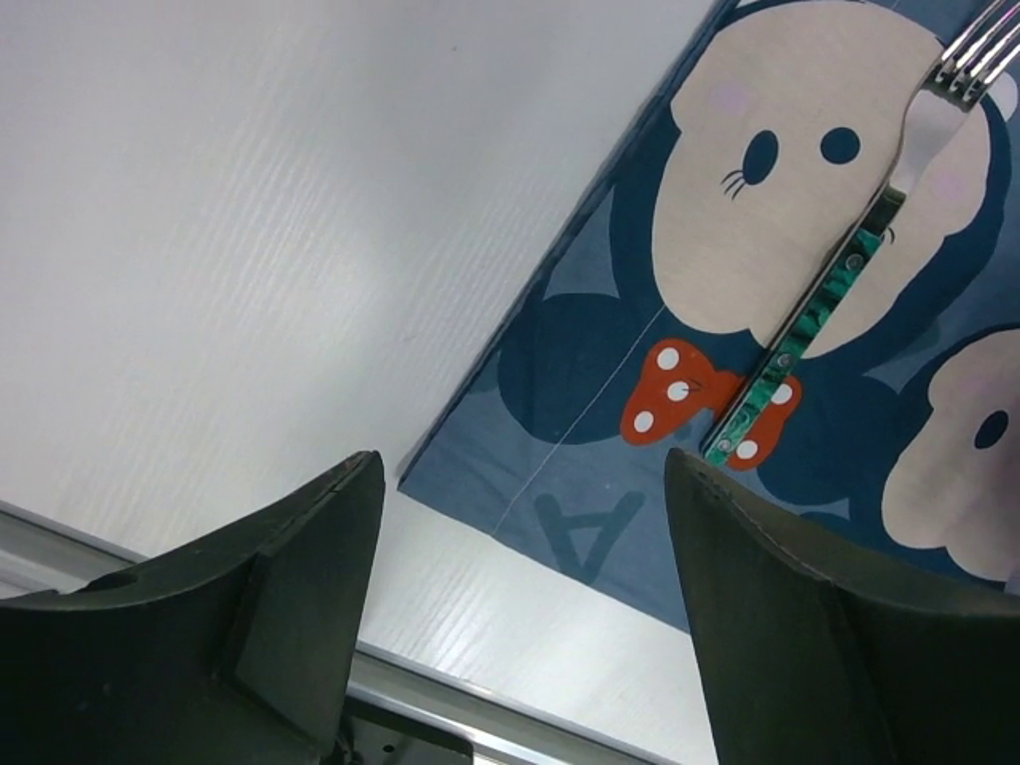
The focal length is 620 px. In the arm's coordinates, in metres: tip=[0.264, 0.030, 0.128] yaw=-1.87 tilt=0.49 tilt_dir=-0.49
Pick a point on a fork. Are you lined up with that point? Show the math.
Fork: pixel (961, 75)
Where the gripper would land: (497, 326)
Error right in the picture ≈ 0.171 m
Error up in the picture ≈ 0.090 m
Picture right, in the arm's axes = (cos(yaw), sin(yaw)) = (cos(-1.87), sin(-1.87)) = (-0.295, -0.956)
Picture up, in the arm's axes = (-sin(yaw), cos(yaw)) = (0.956, -0.295)
Move = error right × picture right + error up × picture up = 0.171 × (-0.295, -0.956) + 0.090 × (0.956, -0.295) = (0.036, -0.190) m
Target = tip + move = (0.264, 0.030) + (0.036, -0.190) = (0.300, -0.160) m
Distance to move = √(0.036² + (-0.190)²) = 0.193 m
Lined up (within 0.02 m)? 0.193 ≥ 0.02, so no
